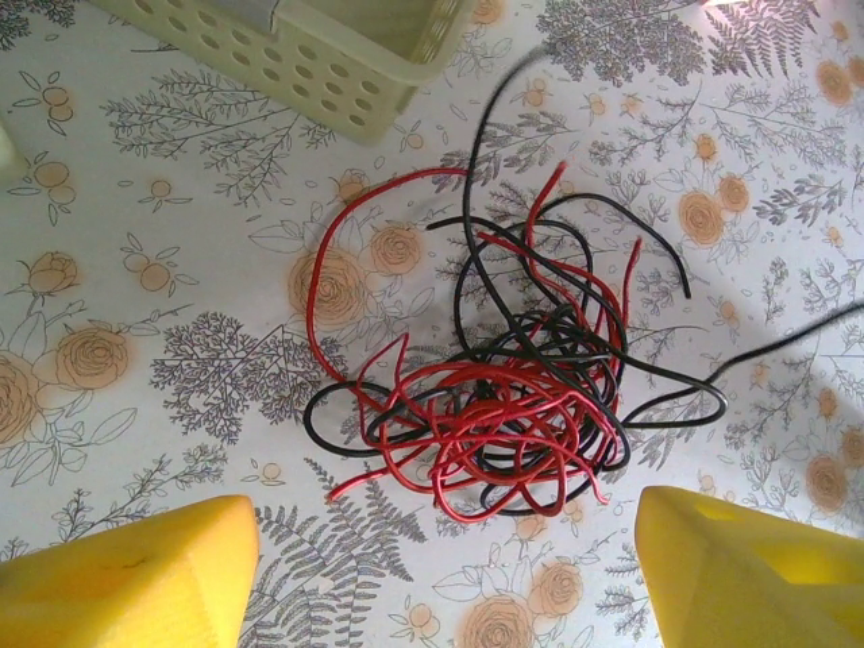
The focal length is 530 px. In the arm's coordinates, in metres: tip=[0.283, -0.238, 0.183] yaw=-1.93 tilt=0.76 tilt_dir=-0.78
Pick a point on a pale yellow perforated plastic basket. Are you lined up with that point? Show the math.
Pale yellow perforated plastic basket: at (346, 61)
Going straight down, the gripper lands at: (318, 474)
Error right in the picture ≈ -0.005 m, ignoring height (the point only appears right of the landing spot because of the viewpoint)
Error up in the picture ≈ 0.168 m
Picture right, in the arm's axes = (cos(yaw), sin(yaw)) = (cos(-1.93), sin(-1.93)) = (-0.352, -0.936)
Picture up, in the arm's axes = (-sin(yaw), cos(yaw)) = (0.936, -0.352)
Move = error right * picture right + error up * picture up = -0.005 * (-0.352, -0.936) + 0.168 * (0.936, -0.352) = (0.159, -0.054) m
Target = tip + move = (0.283, -0.238) + (0.159, -0.054) = (0.442, -0.292) m
Length of the move = sqrt(0.159^2 + (-0.054)^2) = 0.168 m
Lined up (within 0.02 m)? 0.168 >= 0.02, so no
